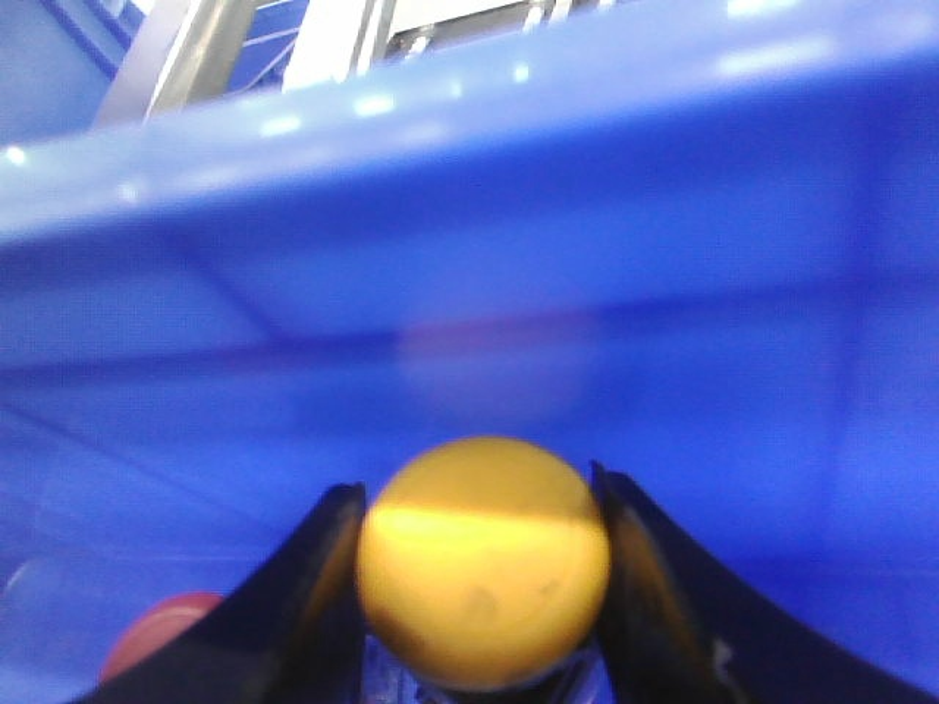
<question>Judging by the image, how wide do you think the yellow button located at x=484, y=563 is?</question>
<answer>about 38 mm</answer>
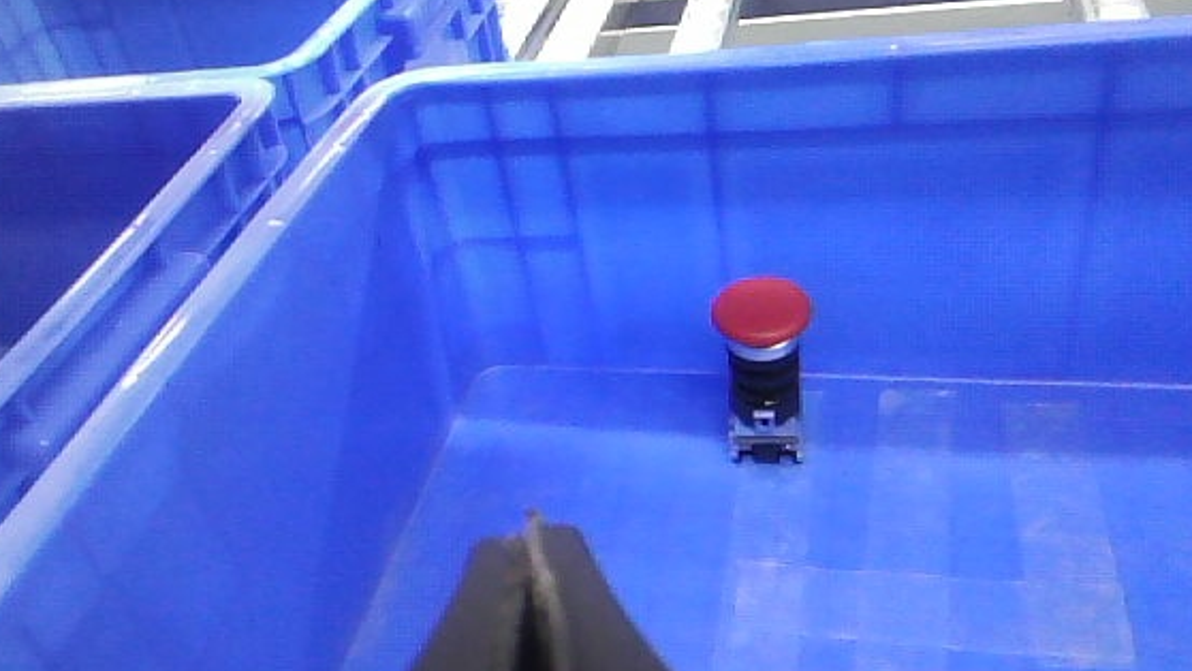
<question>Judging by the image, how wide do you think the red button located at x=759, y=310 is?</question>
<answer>about 38 mm</answer>
